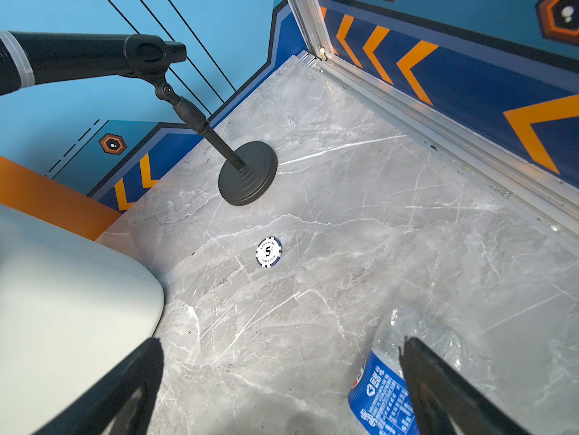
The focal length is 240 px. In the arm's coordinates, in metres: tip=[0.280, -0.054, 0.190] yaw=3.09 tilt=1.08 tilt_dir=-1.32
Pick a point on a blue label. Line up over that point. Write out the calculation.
Blue label: pixel (382, 384)
Where the gripper would land: (370, 357)
Error right in the picture ~ 0.016 m
Error up in the picture ~ -0.016 m
Picture right, in the arm's axes = (cos(yaw), sin(yaw)) = (cos(3.09), sin(3.09)) = (-0.999, 0.052)
Picture up, in the arm's axes = (-sin(yaw), cos(yaw)) = (-0.052, -0.999)
Move = error right * picture right + error up * picture up = 0.016 * (-0.999, 0.052) + (-0.016) * (-0.052, -0.999) = (-0.015, 0.017) m
New position = tip + move = (0.280, -0.054) + (-0.015, 0.017) = (0.265, -0.037) m
Distance to move = sqrt((-0.015)**2 + 0.017**2) = 0.023 m
Lined up to begin with (within 0.02 m)? 0.023 >= 0.02, so no
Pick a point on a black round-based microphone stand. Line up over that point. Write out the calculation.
Black round-based microphone stand: pixel (246, 173)
Where the gripper would land: (370, 357)
Error right in the picture ~ -0.145 m
Error up in the picture ~ 0.245 m
Picture right, in the arm's axes = (cos(yaw), sin(yaw)) = (cos(3.09), sin(3.09)) = (-0.999, 0.052)
Picture up, in the arm's axes = (-sin(yaw), cos(yaw)) = (-0.052, -0.999)
Move = error right * picture right + error up * picture up = -0.145 * (-0.999, 0.052) + 0.245 * (-0.052, -0.999) = (0.132, -0.252) m
New position = tip + move = (0.280, -0.054) + (0.132, -0.252) = (0.412, -0.306) m
Distance to move = sqrt(0.132**2 + (-0.252)**2) = 0.284 m
Lined up to begin with (within 0.02 m)? 0.284 >= 0.02, so no
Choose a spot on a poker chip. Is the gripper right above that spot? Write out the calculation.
Poker chip: pixel (268, 251)
Where the gripper would land: (370, 357)
Error right in the picture ~ -0.112 m
Error up in the picture ~ 0.120 m
Picture right, in the arm's axes = (cos(yaw), sin(yaw)) = (cos(3.09), sin(3.09)) = (-0.999, 0.052)
Picture up, in the arm's axes = (-sin(yaw), cos(yaw)) = (-0.052, -0.999)
Move = error right * picture right + error up * picture up = -0.112 * (-0.999, 0.052) + 0.120 * (-0.052, -0.999) = (0.106, -0.126) m
New position = tip + move = (0.280, -0.054) + (0.106, -0.126) = (0.386, -0.180) m
Distance to move = sqrt(0.106**2 + (-0.126)**2) = 0.165 m
Lined up (within 0.02 m)? 0.165 >= 0.02, so no
